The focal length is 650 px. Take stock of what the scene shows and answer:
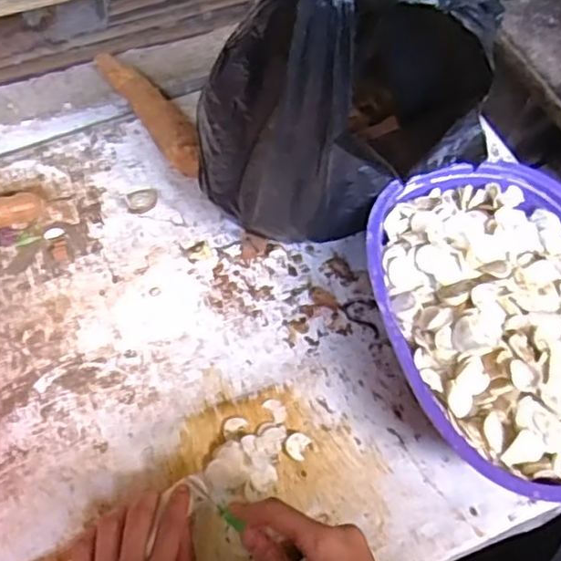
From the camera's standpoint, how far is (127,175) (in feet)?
2.264

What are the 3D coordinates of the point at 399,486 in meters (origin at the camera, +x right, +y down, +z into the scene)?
(0.096, 0.170, 0.541)

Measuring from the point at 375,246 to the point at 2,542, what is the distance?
0.393 m

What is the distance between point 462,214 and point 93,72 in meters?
0.443

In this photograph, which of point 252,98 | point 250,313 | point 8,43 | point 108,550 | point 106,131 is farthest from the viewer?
point 8,43

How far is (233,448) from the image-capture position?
0.530 metres

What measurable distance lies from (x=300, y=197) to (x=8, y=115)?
1.284 ft

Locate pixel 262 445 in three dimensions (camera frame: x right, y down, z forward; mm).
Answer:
(-16, 139, 541)

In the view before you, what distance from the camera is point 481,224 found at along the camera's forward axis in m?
0.612

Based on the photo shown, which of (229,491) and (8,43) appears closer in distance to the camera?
(229,491)

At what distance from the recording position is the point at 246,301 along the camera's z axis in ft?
2.037

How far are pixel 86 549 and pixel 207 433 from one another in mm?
138

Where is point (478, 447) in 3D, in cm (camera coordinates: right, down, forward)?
(14.7, 12.6, 50.2)

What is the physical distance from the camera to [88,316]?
0.602 m

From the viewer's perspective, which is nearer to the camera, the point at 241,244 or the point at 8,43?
the point at 241,244

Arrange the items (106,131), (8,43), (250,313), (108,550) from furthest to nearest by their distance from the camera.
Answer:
1. (8,43)
2. (106,131)
3. (250,313)
4. (108,550)

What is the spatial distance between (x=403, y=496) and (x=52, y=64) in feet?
4.570

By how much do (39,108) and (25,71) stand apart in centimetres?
92.7

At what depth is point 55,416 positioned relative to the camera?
55.1cm

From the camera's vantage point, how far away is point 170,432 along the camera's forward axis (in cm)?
54.9

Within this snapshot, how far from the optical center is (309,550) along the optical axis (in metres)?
0.417

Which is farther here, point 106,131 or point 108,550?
point 106,131

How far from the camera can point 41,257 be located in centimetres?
63.3
